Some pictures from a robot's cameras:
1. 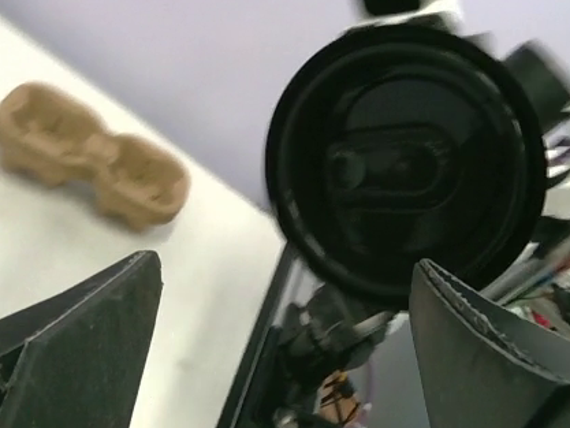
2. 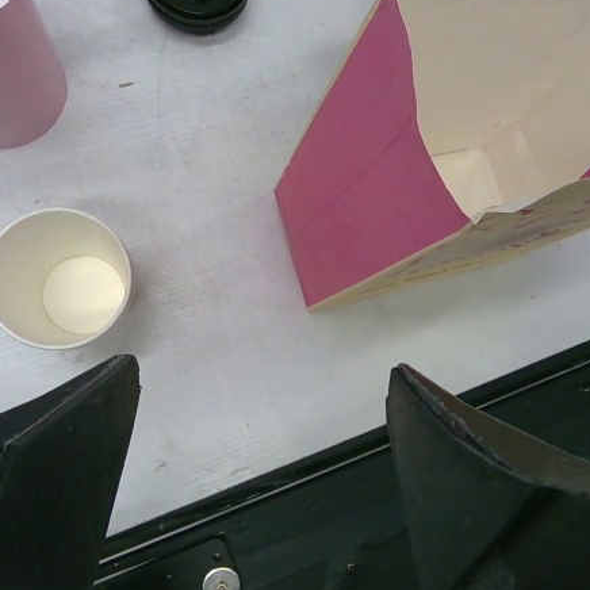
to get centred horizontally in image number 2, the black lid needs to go right.
